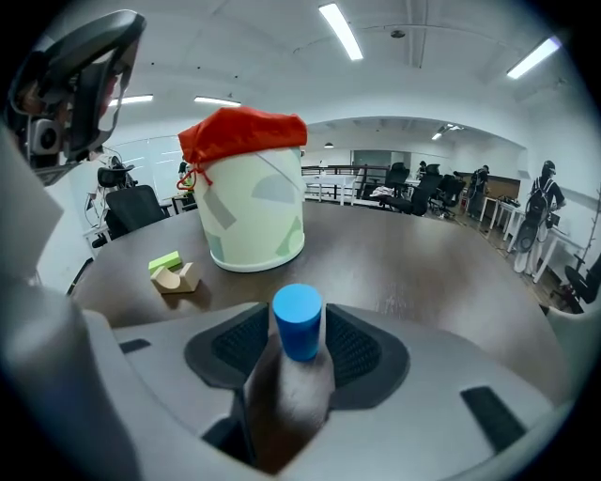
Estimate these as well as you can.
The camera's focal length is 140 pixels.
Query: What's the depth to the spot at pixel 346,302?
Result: Approx. 14.0cm
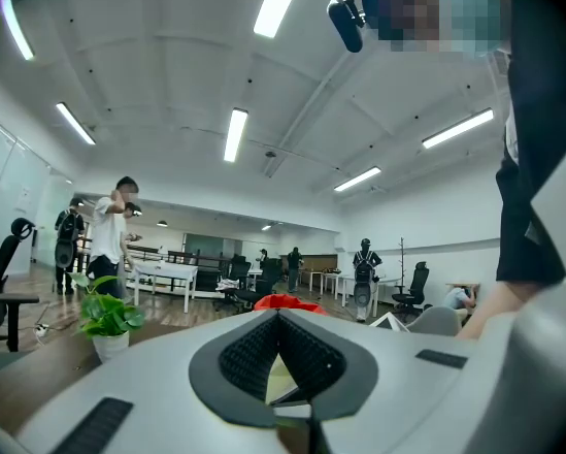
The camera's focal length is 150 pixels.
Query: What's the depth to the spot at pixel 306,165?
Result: Approx. 371.2cm
